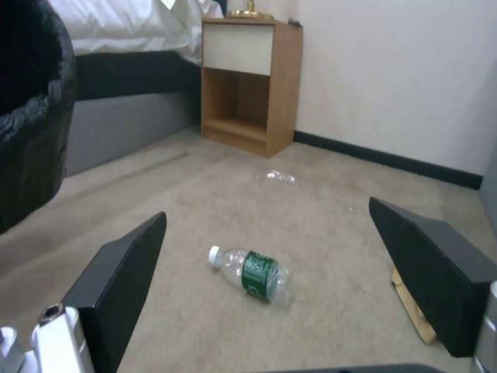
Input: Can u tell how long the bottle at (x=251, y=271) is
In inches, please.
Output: 6.8 in
